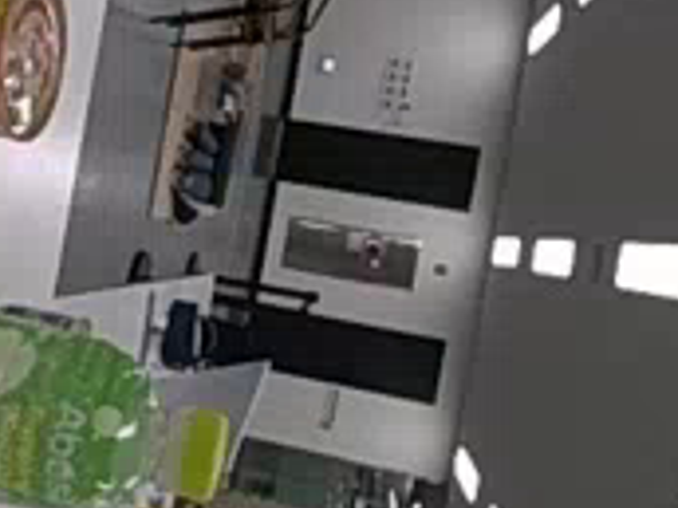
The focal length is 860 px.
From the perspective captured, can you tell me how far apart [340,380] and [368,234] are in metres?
1.885

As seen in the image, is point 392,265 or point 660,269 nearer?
point 660,269

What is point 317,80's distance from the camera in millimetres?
10990

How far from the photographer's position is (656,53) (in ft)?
20.351

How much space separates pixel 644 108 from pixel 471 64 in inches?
194.69

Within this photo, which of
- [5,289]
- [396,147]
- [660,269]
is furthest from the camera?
[396,147]

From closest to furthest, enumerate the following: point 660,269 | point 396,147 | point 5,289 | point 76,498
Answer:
1. point 76,498
2. point 5,289
3. point 660,269
4. point 396,147

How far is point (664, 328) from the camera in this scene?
16.896ft

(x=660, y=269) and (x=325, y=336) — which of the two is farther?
(x=325, y=336)

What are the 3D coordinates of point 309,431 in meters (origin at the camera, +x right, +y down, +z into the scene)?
(-0.431, 2.260, 11.229)

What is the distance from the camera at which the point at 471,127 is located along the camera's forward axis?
433.84 inches

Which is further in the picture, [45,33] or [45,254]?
[45,254]

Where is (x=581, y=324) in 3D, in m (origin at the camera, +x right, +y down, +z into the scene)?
(1.717, 0.507, 6.841)

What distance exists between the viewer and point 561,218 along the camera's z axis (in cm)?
796.3

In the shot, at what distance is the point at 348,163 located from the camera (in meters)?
11.048

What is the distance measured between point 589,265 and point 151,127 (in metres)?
3.782

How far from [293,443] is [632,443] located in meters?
6.466

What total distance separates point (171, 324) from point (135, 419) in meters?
1.276

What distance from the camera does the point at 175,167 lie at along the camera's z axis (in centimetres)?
490.5

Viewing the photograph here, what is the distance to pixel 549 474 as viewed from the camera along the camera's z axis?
6.884 metres

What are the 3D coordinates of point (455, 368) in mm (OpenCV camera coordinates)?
(1347, 1392, 11168)

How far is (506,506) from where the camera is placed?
26.092ft

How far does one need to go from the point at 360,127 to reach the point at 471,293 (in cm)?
245.1
